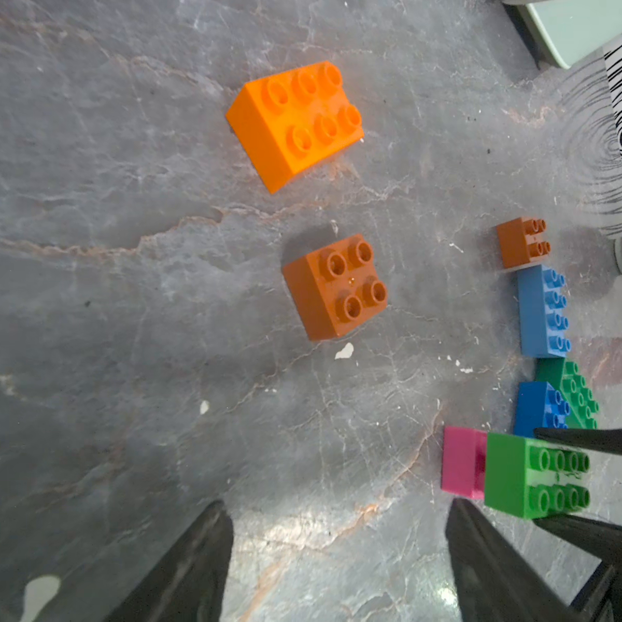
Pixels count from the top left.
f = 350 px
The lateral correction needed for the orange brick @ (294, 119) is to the left.
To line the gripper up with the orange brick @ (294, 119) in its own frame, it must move 3.6 inches up.
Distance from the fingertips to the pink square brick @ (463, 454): 4.3 inches.
